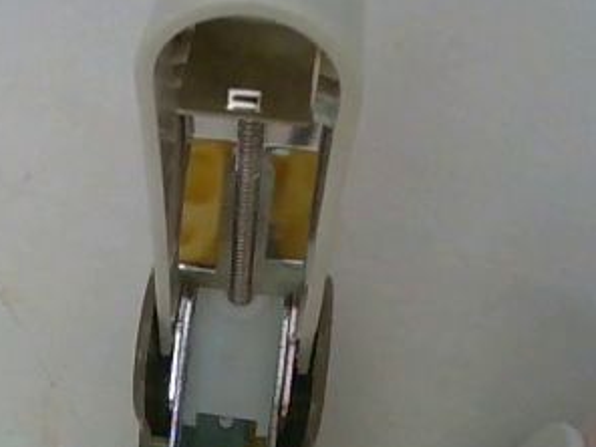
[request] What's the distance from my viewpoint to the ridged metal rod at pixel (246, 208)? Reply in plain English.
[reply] The depth at the ridged metal rod at pixel (246, 208) is 93 mm.
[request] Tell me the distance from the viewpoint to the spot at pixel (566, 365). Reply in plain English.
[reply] Relative to the camera, the spot at pixel (566, 365) sits at a depth of 137 mm.
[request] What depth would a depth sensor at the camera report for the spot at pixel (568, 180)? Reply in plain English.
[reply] The spot at pixel (568, 180) appears at a camera distance of 142 mm.
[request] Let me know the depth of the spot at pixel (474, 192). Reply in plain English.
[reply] The spot at pixel (474, 192) has a depth from the camera of 141 mm.
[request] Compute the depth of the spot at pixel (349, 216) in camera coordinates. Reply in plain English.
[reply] Along the camera's viewing axis, the spot at pixel (349, 216) is 139 mm out.
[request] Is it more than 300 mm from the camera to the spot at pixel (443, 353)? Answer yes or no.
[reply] no
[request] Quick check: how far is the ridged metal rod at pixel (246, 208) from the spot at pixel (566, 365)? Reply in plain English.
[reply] Measured point to point, the ridged metal rod at pixel (246, 208) and the spot at pixel (566, 365) are 70 mm apart.
